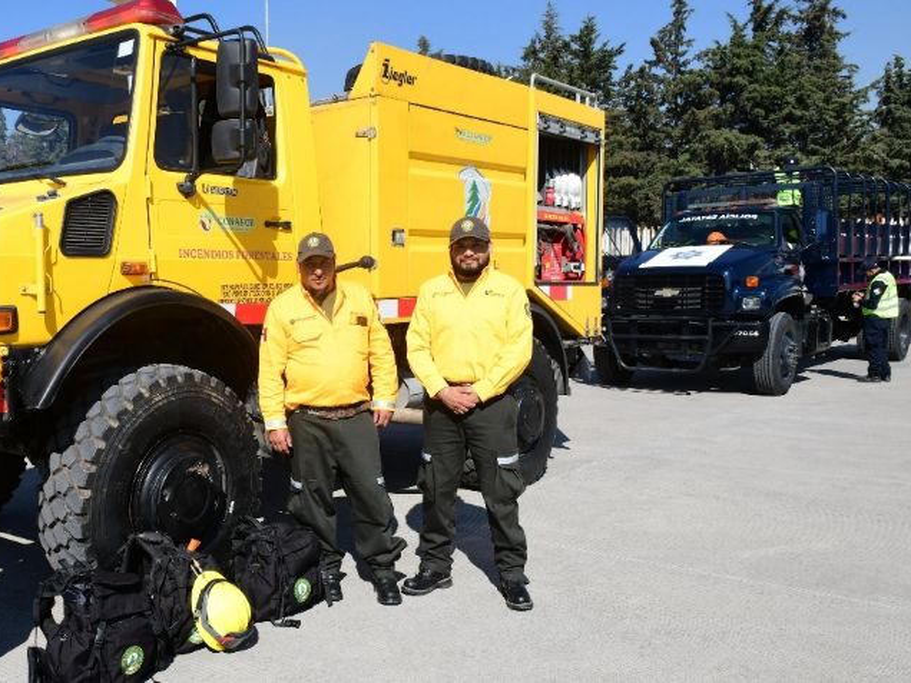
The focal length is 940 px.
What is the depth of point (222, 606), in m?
3.873
